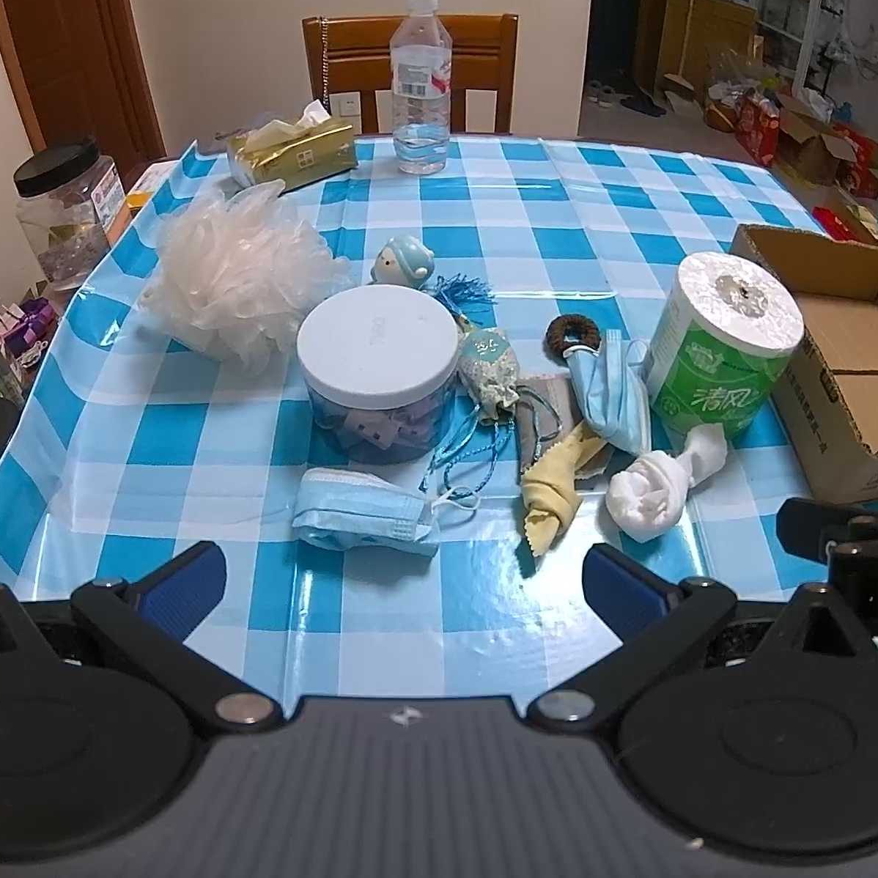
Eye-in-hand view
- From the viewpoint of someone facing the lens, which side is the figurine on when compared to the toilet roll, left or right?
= right
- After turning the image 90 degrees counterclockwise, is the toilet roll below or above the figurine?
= above
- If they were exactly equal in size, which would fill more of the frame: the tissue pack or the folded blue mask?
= the folded blue mask
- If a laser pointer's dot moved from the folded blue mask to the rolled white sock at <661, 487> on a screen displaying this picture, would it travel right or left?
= right
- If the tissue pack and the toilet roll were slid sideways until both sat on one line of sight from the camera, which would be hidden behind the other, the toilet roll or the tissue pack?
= the tissue pack
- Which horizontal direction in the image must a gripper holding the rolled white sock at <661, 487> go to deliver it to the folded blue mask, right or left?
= left
